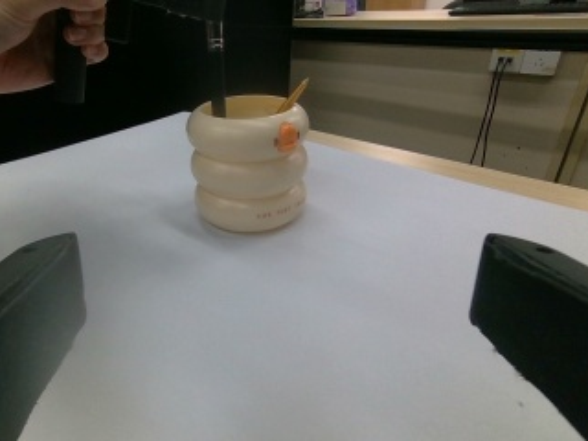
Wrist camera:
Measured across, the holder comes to 4 inches.
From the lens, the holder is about 12 inches away.
